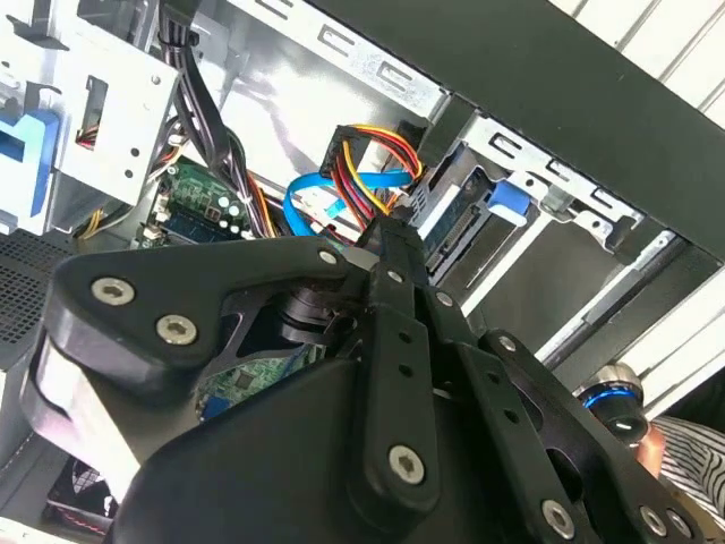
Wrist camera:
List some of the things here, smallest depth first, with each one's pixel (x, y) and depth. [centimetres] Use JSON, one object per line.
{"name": "metal drive bracket", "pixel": [303, 23], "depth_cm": 14.2}
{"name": "metal drive bracket", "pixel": [486, 136], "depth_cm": 16.0}
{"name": "metal drive bracket", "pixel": [142, 86], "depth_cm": 16.0}
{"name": "metal drive bracket", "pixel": [599, 227], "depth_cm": 18.7}
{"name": "black power connector", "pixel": [358, 142], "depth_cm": 18.7}
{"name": "black cable bundle", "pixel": [223, 153], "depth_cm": 22.7}
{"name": "green circuit board", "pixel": [194, 189], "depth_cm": 33.8}
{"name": "green circuit board", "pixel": [235, 385], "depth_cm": 44.8}

